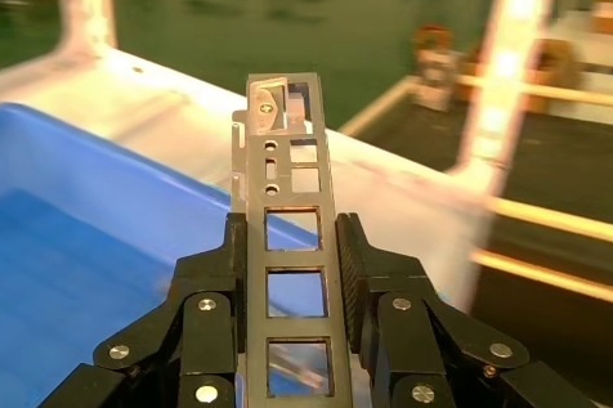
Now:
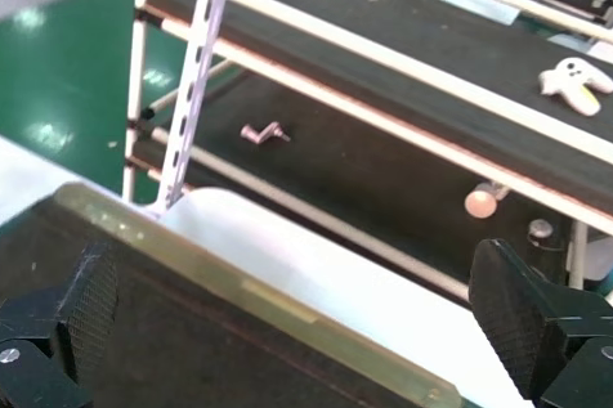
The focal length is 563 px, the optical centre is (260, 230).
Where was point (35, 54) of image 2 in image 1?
hidden
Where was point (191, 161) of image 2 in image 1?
hidden
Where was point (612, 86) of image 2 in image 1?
out of view
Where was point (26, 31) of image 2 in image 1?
hidden
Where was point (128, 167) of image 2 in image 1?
hidden
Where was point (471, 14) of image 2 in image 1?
out of view
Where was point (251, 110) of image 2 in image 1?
hidden
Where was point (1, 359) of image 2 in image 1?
on the gripper
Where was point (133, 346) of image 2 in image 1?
out of view
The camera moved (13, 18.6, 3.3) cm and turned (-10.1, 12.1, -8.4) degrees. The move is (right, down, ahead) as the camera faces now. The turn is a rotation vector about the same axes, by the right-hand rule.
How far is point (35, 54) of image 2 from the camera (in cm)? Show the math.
Match in image 1: hidden, so can't triangulate
Depth ≈ 206.9 cm
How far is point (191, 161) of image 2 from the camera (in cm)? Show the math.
Match in image 1: hidden, so can't triangulate
Depth ≈ 130.9 cm
